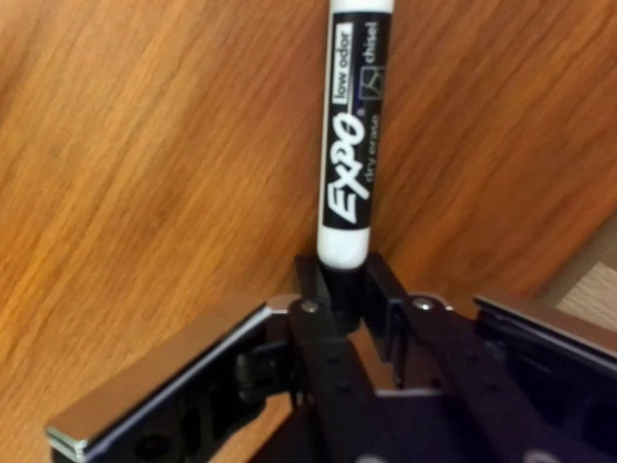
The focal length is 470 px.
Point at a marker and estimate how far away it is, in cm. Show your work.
Location: (344, 161)
Edges: (323, 132), (378, 135)
Size in the image = sqrt((378 - 323)^2 + (135 - 132)^2) = 55 px
Actual size ≈ 1.6 cm
Distance from the camera = focal length * actual size / size in the image = 470 * 1.6 / 55 = 13.7 cm
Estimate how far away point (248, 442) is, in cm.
20.0
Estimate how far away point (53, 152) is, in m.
0.16
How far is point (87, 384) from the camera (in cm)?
19.6
